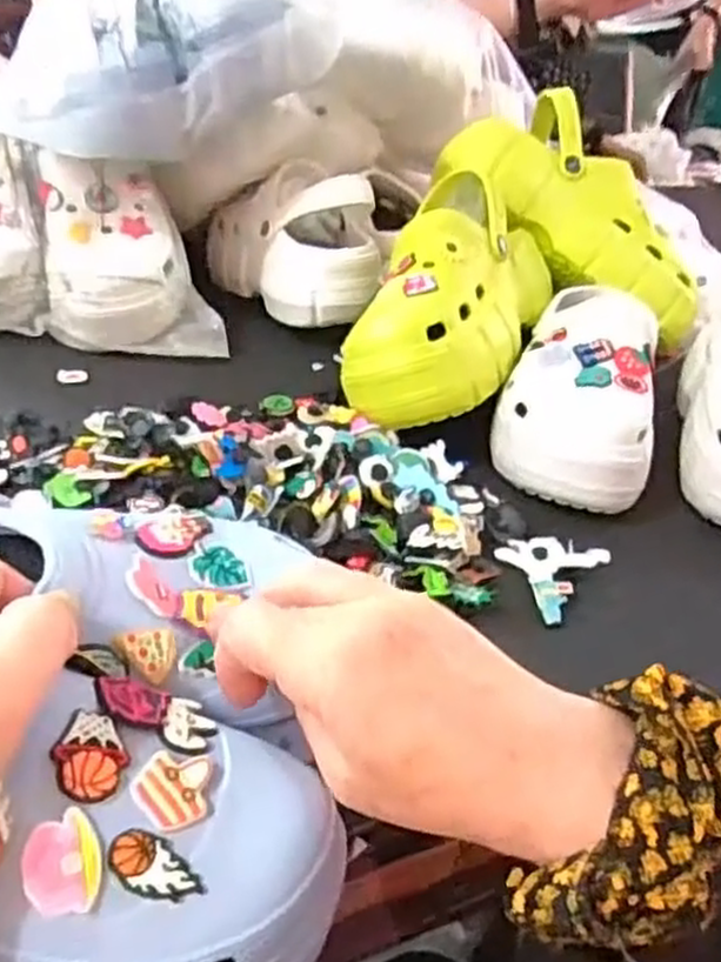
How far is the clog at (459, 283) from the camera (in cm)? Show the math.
Edge pixels: (495, 188), (369, 420)
Actual size: about 19.8 cm
Apparent size = sqrt((495 - 369)^2 + (420 - 188)^2) = 264 px
Focal length: about 890 px
Depth = focal length * actual size / apparent size = 890 * 19.8 / 264 = 66.8 cm
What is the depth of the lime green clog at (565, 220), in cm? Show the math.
Edge pixels: (462, 130), (694, 329)
Actual size: about 27.5 cm
Apparent size = sqrt((694 - 462)^2 + (329 - 130)^2) = 306 px
Depth = focal length * actual size / apparent size = 890 * 27.5 / 306 = 80.0 cm
